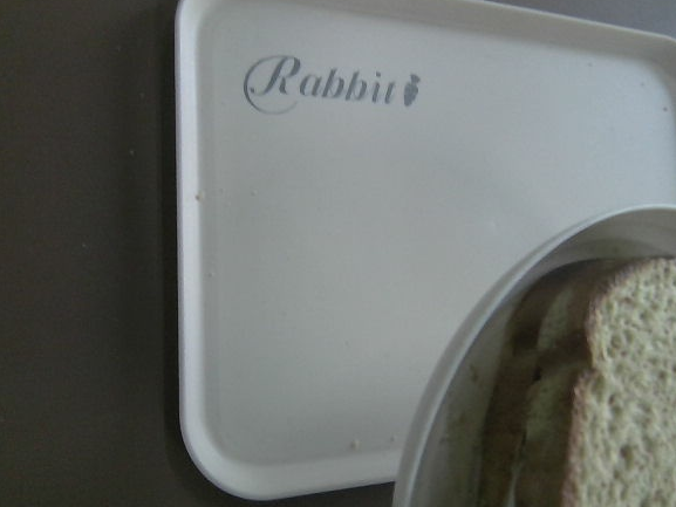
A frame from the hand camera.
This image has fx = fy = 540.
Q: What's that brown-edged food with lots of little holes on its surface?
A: Sliced bread
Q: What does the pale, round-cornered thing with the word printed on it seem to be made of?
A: Plastic, by the look of it
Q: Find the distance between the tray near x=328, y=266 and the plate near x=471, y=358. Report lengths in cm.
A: 9.1 cm.
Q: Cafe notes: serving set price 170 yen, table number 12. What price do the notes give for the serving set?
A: 170 yen
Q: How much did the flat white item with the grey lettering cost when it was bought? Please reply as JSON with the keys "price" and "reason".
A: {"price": null, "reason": "The photo doesn't show what it cost, so I can't tell."}
